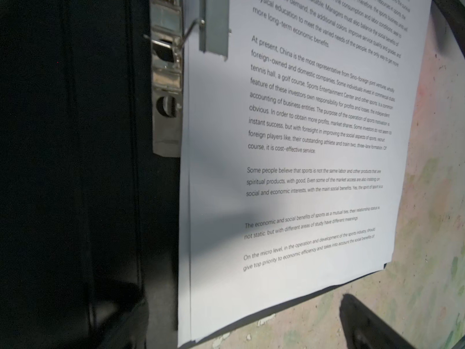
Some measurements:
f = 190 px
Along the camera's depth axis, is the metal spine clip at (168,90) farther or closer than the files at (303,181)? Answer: Closer.
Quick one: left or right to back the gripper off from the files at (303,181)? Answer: Left.
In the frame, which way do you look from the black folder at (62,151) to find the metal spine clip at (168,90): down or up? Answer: Up.
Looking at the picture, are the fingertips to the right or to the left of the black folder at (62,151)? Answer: Right.
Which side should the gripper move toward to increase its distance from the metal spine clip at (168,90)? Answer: Right.
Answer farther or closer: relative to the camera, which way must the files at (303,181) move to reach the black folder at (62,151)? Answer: Closer.
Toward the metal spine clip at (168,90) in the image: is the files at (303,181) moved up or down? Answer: Up.
